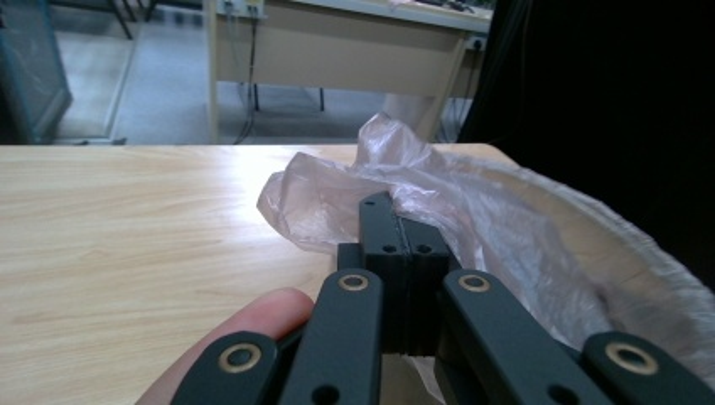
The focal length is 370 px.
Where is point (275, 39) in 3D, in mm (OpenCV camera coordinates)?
(-332, -662, 1480)

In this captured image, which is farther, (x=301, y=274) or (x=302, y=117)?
(x=302, y=117)

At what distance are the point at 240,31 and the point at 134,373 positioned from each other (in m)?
1.428

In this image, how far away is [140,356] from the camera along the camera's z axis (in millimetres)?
247

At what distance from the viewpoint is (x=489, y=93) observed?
4.274 feet

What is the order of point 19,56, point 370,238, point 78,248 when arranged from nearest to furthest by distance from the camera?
1. point 370,238
2. point 78,248
3. point 19,56

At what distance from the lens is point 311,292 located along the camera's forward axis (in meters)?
0.320

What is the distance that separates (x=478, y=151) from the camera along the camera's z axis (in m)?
0.646

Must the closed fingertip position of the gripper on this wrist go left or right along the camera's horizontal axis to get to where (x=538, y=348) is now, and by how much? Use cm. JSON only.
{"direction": "right", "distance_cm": 1.8}

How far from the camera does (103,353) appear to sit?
24.4cm

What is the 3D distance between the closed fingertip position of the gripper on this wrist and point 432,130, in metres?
2.069

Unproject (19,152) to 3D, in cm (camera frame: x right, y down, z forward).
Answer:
(-36.6, -5.4, 39.4)

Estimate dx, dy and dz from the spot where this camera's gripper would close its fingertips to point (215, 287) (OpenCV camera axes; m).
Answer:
(-0.129, 0.063, 0.192)

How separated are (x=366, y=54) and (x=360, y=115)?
0.677 m

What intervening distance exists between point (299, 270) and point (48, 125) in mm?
1516

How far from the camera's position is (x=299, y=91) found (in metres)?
2.448

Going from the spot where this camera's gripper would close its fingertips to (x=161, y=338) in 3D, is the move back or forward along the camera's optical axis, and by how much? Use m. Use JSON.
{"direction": "forward", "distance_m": 0.147}

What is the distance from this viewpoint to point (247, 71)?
59.27 inches

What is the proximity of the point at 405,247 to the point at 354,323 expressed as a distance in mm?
29

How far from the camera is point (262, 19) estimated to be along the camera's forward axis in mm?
1414

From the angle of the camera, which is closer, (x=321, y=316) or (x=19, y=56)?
(x=321, y=316)

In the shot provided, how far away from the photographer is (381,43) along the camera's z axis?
65.50 inches

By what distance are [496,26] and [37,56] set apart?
1660 mm

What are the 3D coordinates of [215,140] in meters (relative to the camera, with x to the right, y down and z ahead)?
(-0.654, -0.284, 1.676)

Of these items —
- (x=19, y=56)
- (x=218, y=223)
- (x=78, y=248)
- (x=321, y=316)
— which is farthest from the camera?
(x=19, y=56)

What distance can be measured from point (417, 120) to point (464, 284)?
2.165 metres

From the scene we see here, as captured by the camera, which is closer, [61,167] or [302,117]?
[61,167]
